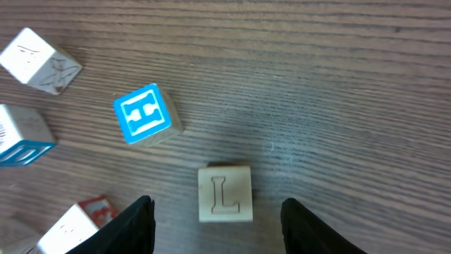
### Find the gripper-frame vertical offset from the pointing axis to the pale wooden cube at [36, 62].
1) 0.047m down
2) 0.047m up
2) 0.047m up

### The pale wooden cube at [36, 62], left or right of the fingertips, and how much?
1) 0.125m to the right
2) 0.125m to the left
2) 0.125m to the left

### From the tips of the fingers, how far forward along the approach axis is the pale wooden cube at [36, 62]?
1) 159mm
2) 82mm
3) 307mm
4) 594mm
2) 82mm

